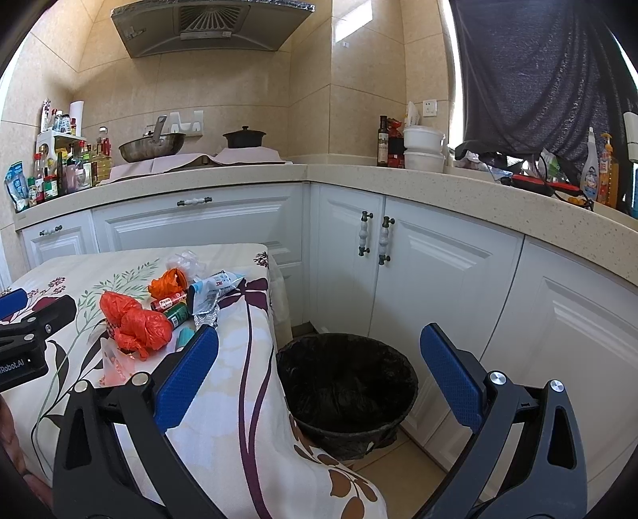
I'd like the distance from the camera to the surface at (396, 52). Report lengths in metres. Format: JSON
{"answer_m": 0.889}
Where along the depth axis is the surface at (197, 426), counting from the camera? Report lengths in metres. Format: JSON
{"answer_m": 0.140}
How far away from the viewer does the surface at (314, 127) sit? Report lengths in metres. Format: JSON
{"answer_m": 1.006}
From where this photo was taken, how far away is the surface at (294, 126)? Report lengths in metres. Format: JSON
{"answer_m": 1.192}
